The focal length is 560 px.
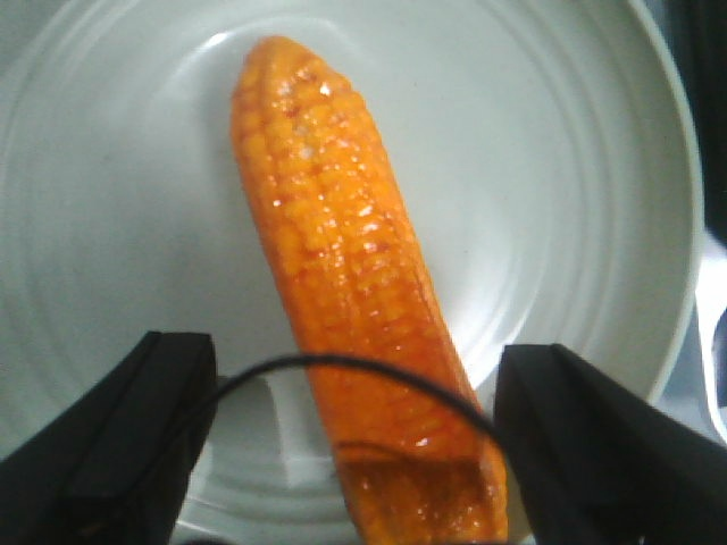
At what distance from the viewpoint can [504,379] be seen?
0.342 feet

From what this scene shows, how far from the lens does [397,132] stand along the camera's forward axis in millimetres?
165

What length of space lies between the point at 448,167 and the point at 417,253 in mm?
47

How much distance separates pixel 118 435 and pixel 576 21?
0.150 meters

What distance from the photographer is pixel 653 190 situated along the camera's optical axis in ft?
0.511

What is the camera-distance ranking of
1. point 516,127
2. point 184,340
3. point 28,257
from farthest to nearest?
point 516,127
point 28,257
point 184,340

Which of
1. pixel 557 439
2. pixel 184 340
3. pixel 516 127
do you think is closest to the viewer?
pixel 557 439

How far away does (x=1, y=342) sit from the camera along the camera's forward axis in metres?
0.144

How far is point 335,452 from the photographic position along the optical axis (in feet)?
0.407

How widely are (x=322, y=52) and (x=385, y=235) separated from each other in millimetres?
66

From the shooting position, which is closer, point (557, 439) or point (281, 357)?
point (557, 439)

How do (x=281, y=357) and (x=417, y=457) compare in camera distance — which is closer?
(x=417, y=457)

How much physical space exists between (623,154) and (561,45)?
3.6cm

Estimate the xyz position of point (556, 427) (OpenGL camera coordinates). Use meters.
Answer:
(0.029, -0.027, -0.084)

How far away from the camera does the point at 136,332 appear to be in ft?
0.504

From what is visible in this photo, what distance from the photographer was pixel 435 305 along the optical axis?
12.9 cm

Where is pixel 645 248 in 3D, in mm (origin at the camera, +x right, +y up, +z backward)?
(79, 0, -158)

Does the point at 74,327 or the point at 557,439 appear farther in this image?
the point at 74,327

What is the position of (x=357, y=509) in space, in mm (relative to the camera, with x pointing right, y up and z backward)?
(-2, -57, -122)

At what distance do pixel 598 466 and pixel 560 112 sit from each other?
11.7 cm

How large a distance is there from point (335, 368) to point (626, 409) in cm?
5.9

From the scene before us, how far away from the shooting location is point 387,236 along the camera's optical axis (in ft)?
0.410

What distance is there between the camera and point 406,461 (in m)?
0.117
